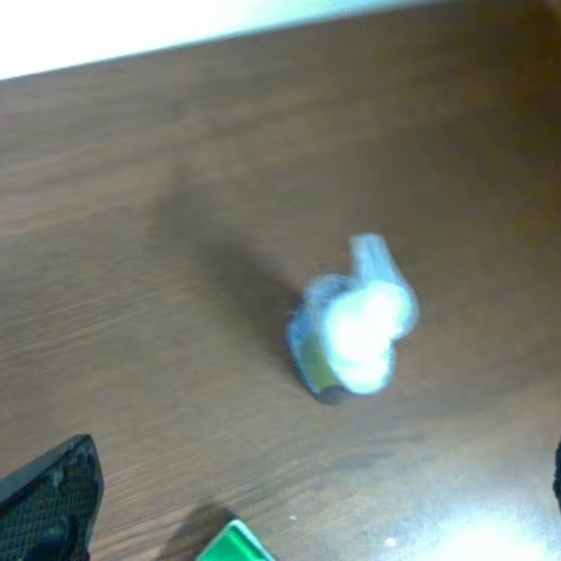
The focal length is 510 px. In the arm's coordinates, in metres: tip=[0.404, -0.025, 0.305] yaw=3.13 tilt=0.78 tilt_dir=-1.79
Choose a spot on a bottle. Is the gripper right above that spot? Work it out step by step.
Bottle: pixel (357, 312)
Going straight down, the gripper lands at: (229, 456)
Error right in the image ≈ 0.061 m
Error up in the image ≈ 0.080 m
Image right, in the arm's axes = (cos(yaw), sin(yaw)) = (cos(3.13), sin(3.13)) = (-1.000, 0.012)
Image up, in the arm's axes = (-sin(yaw), cos(yaw)) = (-0.012, -1.000)
Move = error right · image right + error up · image up = 0.061 · (-1.000, 0.012) + 0.080 · (-0.012, -1.000) = (-0.062, -0.079) m
Target = tip + move = (0.404, -0.025) + (-0.062, -0.079) = (0.342, -0.104) m
Distance to move = √((-0.062)² + (-0.079)²) = 0.100 m
Lined up (within 0.02 m)? 0.100 ≥ 0.02, so no
